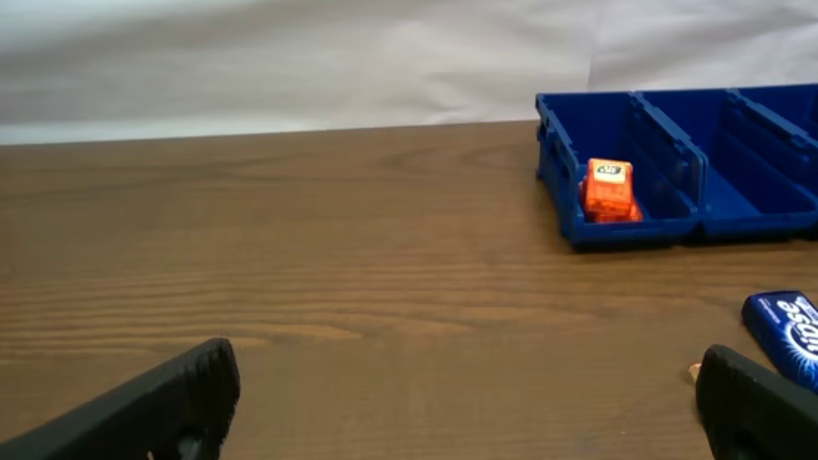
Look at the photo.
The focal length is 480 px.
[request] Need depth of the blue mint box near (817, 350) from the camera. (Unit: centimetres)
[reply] 27.3 centimetres
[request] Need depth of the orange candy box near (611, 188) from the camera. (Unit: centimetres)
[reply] 38.8 centimetres
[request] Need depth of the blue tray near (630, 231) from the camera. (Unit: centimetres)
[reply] 37.1 centimetres
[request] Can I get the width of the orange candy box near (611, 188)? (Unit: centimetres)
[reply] 4.0 centimetres
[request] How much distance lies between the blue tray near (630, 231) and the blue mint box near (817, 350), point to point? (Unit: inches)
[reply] 5.4 inches
